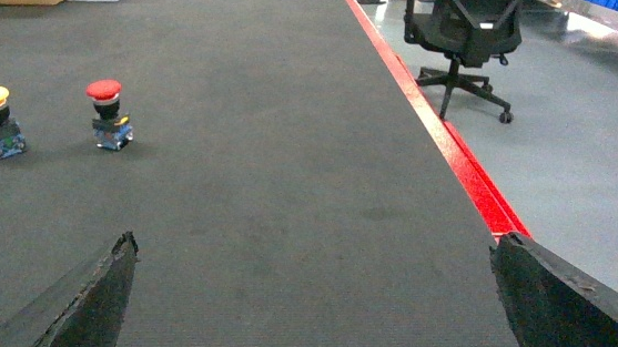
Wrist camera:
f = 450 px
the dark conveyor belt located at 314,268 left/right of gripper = right
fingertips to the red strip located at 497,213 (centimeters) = 41.7
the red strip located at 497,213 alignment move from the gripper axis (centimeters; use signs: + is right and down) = +21.5, +21.6
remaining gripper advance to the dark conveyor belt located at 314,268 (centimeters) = 20.3
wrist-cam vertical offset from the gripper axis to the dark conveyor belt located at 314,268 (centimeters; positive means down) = +21.3
